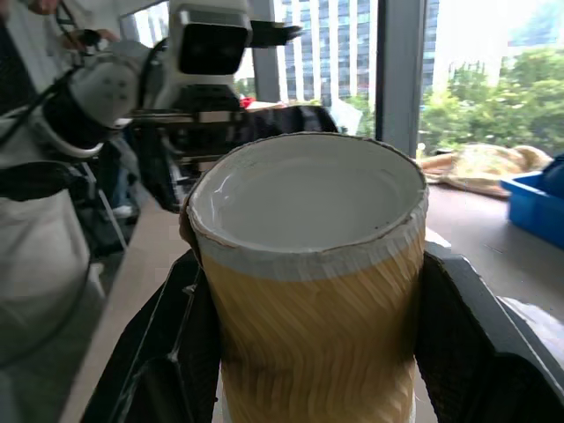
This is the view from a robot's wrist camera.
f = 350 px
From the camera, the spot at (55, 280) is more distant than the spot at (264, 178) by 17.4 in.
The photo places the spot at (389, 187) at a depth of 3.0 in.
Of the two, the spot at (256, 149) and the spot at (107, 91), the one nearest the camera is the spot at (256, 149).
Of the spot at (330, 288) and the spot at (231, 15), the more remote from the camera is the spot at (231, 15).
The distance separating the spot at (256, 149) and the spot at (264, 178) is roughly 0.4 in.
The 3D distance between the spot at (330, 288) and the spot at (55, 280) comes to 23.3 in.
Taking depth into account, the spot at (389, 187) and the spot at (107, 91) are 11.6 in apart.
